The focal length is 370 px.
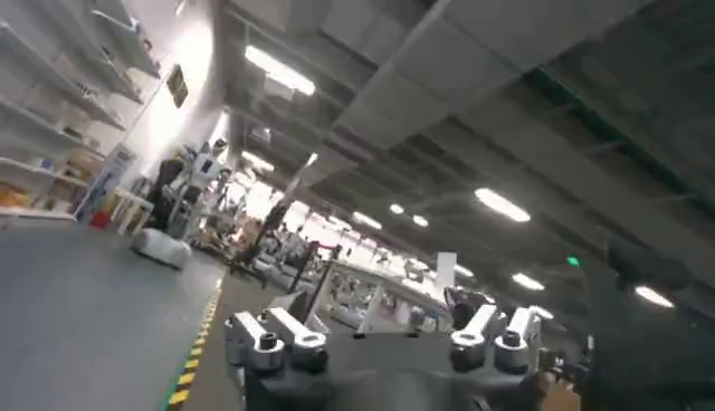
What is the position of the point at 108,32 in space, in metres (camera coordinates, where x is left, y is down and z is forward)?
(2.173, -1.533, 3.106)

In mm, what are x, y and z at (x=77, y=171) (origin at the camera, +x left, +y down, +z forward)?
(2861, -396, 3640)

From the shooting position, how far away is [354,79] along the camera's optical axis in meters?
5.781

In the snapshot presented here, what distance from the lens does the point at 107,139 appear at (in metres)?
4.005

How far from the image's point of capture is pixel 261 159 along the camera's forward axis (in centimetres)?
870.8

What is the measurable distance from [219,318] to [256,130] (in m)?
6.642

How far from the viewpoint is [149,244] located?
169.61 inches

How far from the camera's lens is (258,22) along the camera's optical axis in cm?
558.9

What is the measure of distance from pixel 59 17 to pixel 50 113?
897 millimetres

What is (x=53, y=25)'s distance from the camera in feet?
8.243

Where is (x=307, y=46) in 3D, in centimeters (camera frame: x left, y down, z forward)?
(82.8, -258.2, 571.1)

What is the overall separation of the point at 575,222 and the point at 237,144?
23.993 ft

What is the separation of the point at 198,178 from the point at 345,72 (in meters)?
2.804

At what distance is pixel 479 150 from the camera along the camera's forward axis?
6020mm

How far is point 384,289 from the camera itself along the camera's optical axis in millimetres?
2110

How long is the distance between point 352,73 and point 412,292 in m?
4.572

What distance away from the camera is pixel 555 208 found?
6.243 meters
